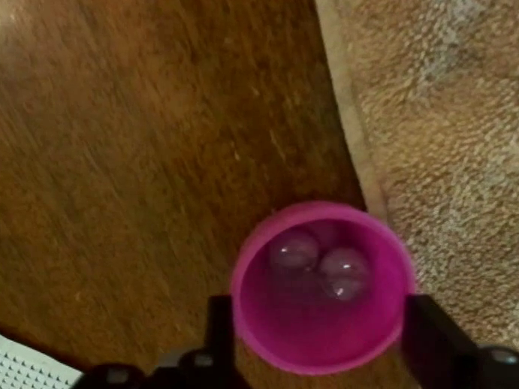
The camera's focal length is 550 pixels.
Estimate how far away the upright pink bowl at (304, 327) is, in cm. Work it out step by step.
Actual span ~ 6.2 cm
Edge pixels: (294, 373), (348, 206)
Span in pixels = sqrt((348 - 294)**2 + (373 - 206)**2) = 176 px
Distance = focal length * actual span / span in pixels = 550 * 6.2 / 176 = 19.4 cm
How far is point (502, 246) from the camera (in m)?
0.202
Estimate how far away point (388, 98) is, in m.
0.182
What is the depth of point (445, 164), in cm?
18.8
